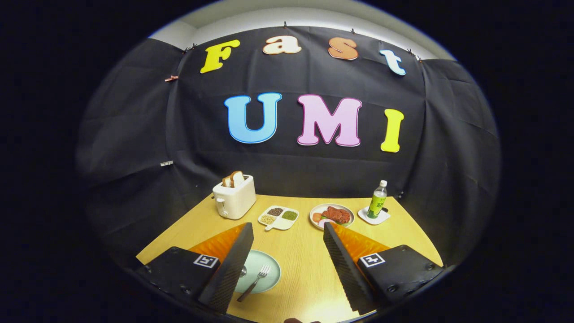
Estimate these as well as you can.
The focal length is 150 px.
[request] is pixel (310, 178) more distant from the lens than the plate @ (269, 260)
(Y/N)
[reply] Y
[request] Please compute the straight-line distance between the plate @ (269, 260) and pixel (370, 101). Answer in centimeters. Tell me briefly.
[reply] The plate @ (269, 260) and pixel (370, 101) sit about 100.4 cm from each other.
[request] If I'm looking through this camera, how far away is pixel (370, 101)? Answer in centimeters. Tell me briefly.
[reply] Measured from the camera, pixel (370, 101) is 69.1 cm away.
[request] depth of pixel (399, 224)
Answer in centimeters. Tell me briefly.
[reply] Relative to the camera, pixel (399, 224) sits at a depth of 49.6 cm.
